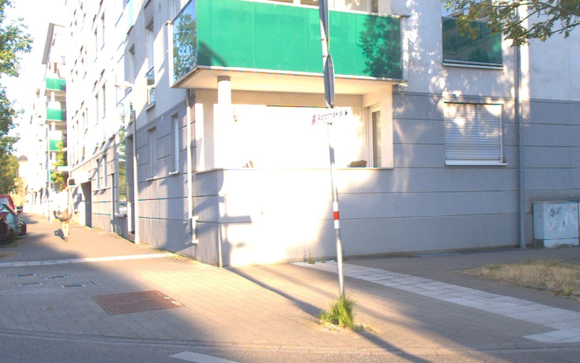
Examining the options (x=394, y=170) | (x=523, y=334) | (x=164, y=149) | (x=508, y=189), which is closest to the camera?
(x=523, y=334)

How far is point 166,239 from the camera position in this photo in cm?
1803

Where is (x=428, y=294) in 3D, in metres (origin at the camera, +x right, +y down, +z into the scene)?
(1.90, 1.48, 9.59)

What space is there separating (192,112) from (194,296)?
592 centimetres

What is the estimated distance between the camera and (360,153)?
16131 mm

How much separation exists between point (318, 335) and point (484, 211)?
370 inches

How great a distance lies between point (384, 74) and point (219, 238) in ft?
15.1

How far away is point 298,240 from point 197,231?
2.23 m

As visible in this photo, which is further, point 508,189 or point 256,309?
point 508,189

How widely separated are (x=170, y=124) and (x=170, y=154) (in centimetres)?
70

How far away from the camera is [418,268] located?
12.1 metres

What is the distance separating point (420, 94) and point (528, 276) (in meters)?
5.65

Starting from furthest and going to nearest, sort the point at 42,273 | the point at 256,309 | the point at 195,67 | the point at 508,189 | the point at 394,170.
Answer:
the point at 508,189
the point at 394,170
the point at 42,273
the point at 195,67
the point at 256,309

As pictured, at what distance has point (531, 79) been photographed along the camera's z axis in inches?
652

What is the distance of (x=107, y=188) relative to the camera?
29.4 metres

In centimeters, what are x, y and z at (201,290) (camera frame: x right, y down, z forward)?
(-133, 155, 1050)

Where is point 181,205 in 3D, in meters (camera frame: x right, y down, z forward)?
(-2.54, 0.53, 16.45)

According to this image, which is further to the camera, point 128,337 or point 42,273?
point 42,273

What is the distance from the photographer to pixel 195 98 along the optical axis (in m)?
15.0

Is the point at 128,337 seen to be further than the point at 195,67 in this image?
No

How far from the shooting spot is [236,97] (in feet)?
49.6

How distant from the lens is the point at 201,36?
12564 mm

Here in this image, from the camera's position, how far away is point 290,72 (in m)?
13.3
